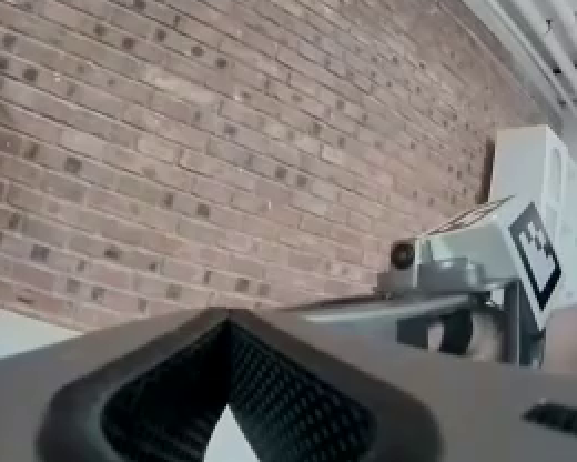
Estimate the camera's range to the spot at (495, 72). I'd say 167.7 centimeters.
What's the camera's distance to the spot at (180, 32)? 76.8 centimeters, roughly.
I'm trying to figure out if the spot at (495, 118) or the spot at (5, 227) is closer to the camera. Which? The spot at (5, 227) is nearer.
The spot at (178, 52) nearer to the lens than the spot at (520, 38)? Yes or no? yes
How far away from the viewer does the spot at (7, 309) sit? Roughly 66.7 centimeters.
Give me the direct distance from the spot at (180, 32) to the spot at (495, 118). Approximately 171.7 centimeters.
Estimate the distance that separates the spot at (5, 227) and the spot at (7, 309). Estimated: 21.1 centimeters.
